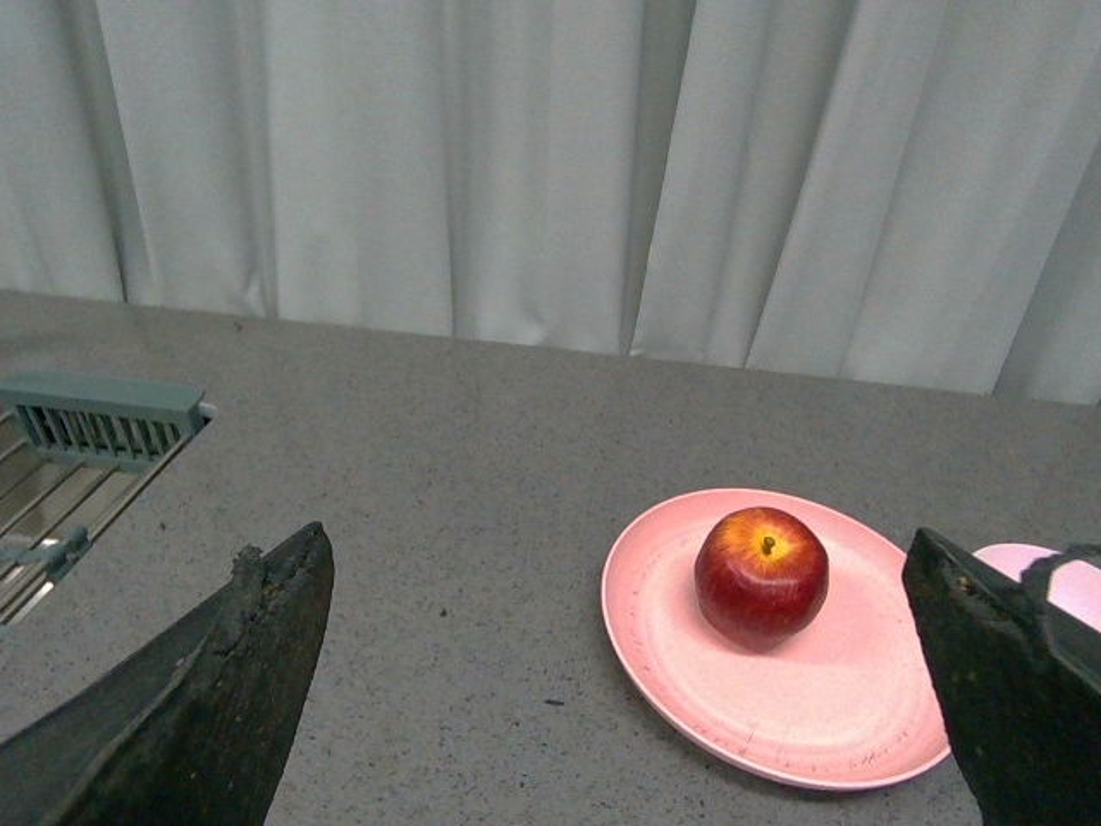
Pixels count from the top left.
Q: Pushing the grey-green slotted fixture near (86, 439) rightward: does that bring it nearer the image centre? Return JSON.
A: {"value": "yes"}
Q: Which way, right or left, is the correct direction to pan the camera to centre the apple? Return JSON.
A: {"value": "right"}
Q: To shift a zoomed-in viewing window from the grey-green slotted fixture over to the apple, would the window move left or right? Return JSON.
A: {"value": "right"}
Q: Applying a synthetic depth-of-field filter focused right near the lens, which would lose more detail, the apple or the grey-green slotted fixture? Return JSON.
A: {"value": "the grey-green slotted fixture"}
